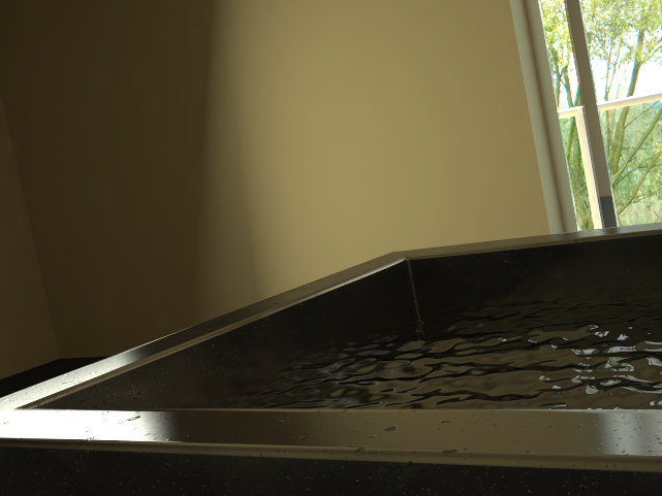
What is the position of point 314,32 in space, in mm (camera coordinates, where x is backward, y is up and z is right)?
(-4500, 1064, -81)

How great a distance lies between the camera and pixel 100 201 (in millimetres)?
5648

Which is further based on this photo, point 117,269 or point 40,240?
point 40,240

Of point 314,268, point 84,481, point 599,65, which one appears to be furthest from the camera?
point 314,268

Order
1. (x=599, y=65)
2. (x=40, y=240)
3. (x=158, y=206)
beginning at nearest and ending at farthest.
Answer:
(x=599, y=65) → (x=158, y=206) → (x=40, y=240)

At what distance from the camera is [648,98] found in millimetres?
3779

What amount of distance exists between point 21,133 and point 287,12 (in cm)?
228

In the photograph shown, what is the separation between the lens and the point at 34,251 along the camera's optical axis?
610cm

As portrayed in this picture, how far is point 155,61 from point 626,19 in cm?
262

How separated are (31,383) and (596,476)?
209 inches

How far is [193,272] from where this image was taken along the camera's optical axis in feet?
17.4

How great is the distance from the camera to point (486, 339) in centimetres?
145

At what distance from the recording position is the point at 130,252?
558 cm

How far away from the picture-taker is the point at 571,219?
160 inches

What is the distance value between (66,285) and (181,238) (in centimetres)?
111

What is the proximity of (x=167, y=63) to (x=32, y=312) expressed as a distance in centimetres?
199

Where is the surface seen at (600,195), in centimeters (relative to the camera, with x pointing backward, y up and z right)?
(-398, 23, 119)

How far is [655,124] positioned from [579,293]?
96.7 inches

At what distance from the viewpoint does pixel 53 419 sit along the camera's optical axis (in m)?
1.00

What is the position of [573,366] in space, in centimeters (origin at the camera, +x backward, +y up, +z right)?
(-120, -16, 32)

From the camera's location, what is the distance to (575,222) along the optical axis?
4066 mm

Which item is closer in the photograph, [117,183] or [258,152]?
[258,152]
